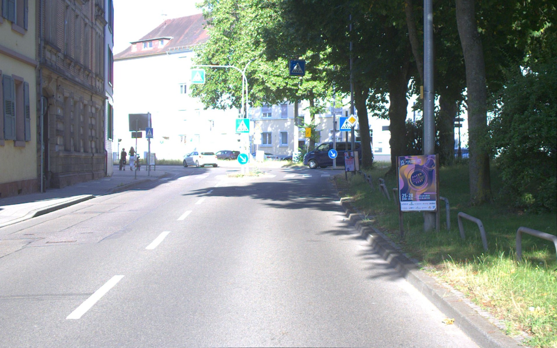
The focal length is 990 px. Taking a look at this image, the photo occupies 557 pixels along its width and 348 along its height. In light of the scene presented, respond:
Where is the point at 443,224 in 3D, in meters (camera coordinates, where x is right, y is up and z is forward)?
(2.58, -0.82, 15.34)

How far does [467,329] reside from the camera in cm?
834

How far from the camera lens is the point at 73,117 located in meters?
38.8

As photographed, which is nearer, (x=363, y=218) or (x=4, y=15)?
(x=363, y=218)

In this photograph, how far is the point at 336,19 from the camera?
4162cm

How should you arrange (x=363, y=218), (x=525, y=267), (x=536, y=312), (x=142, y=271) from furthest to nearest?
(x=363, y=218) > (x=142, y=271) > (x=525, y=267) > (x=536, y=312)

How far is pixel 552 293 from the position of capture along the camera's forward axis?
29.0 ft

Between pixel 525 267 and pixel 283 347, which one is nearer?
pixel 283 347

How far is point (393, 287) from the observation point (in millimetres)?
10632

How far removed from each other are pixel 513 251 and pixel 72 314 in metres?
6.02

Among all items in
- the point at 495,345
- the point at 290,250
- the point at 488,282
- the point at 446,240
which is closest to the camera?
the point at 495,345

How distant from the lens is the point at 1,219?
21.5m

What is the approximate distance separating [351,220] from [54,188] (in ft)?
49.7

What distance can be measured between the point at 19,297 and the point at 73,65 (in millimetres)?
29971

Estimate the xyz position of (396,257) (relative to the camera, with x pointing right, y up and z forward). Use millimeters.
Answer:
(1618, -1163, 13423)

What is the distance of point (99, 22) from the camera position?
152 ft

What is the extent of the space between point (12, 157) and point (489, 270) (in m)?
21.0

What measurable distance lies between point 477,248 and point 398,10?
20658 mm

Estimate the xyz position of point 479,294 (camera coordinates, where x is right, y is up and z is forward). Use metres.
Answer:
(1.93, -1.18, 9.46)

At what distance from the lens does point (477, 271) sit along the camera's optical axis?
1055 centimetres

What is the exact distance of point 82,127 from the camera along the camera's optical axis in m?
41.2

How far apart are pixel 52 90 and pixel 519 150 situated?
950 inches

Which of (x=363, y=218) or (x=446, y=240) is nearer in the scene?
(x=446, y=240)
